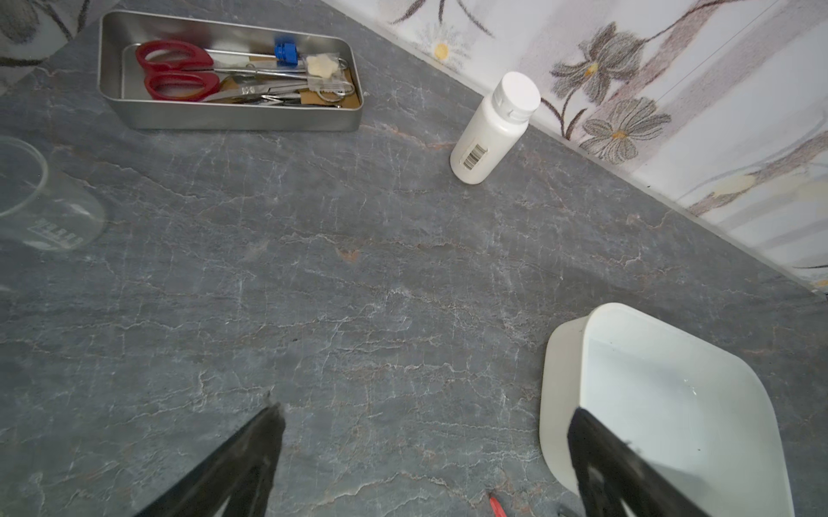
Along the gripper's pointing direction, would the tray at (231, 42) lie beyond a 100 millimetres advance? yes
What vertical correction in the tool frame aligns the tool tip with the tray at (231, 42)? 135 millimetres up
Is the tray at (231, 42) left or right of the robot hand? left
